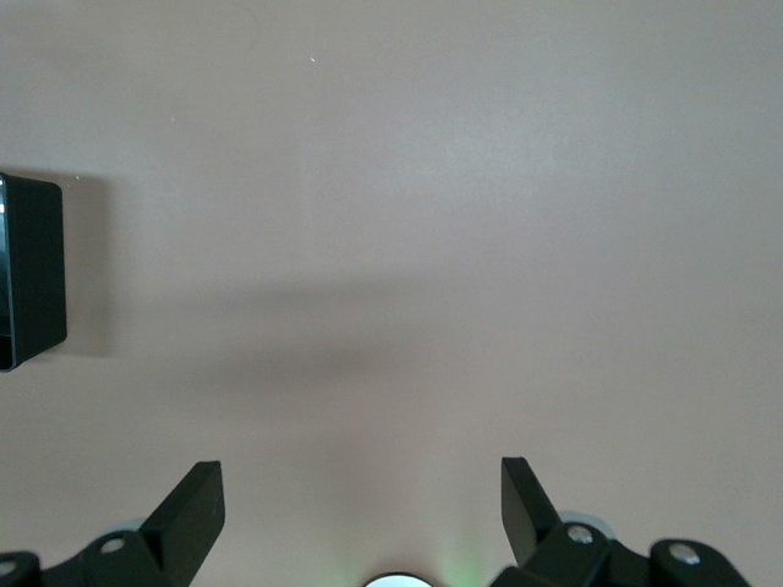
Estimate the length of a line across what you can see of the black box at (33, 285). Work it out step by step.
Real size ≈ 22.2 cm
Edge pixels: (33, 180), (33, 357)
Apparent size = 357 - 180 = 177 px
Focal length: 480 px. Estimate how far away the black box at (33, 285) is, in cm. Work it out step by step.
Depth = focal length · real size / apparent size = 480 · 22.2 / 177 = 60.2 cm
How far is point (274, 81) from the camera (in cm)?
59.6
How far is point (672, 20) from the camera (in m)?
0.561
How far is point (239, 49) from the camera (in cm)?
59.1
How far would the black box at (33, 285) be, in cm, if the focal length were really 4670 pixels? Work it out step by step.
Depth = focal length · real size / apparent size = 4670 · 22.2 / 177 = 585.7 cm
